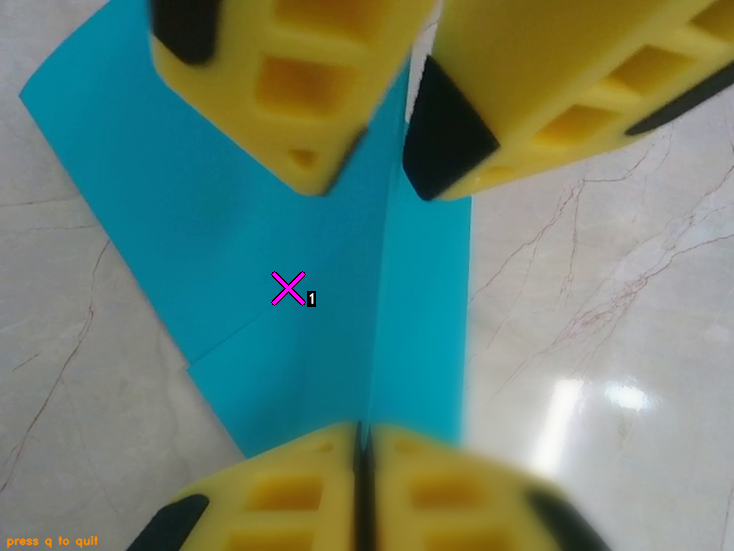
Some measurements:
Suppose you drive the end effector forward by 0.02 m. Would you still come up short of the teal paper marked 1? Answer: Yes
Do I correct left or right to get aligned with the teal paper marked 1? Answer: For the teal paper marked 1, it's left.
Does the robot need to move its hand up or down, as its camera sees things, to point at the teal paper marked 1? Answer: Up in the wrist-cam view.
